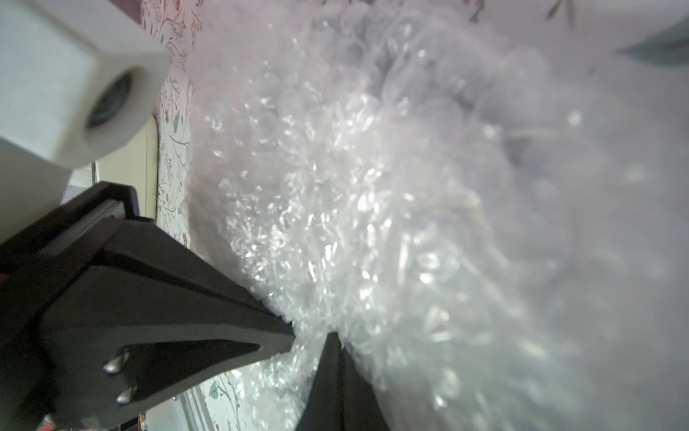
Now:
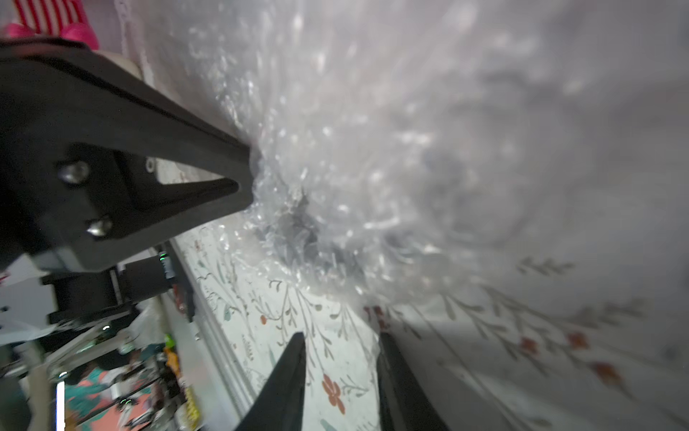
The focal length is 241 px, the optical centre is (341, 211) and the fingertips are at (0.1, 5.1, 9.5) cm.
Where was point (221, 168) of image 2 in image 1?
[255, 338]
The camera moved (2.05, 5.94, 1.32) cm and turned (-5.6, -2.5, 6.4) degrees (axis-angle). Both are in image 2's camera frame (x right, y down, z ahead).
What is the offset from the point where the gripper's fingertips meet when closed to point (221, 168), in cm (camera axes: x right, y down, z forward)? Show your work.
Match in image 1: (255, 338)
Lens distortion: small, but non-square pixels can throw off triangulation
Depth by eye ≈ 9.6 cm
Right of the camera = (x − centre x) × depth / focal length = (221 − 341) × 9.6 / 241 = -4.8 cm
Down from the camera = (y − centre y) × depth / focal length = (168 − 211) × 9.6 / 241 = -1.7 cm
Offset = (right, down, depth) − fingertips = (-4.8, -1.7, 9.6) − (0.1, 5.1, 9.5) = (-4.9, -6.8, 0.1) cm
Is that point where the fingertips would close? no
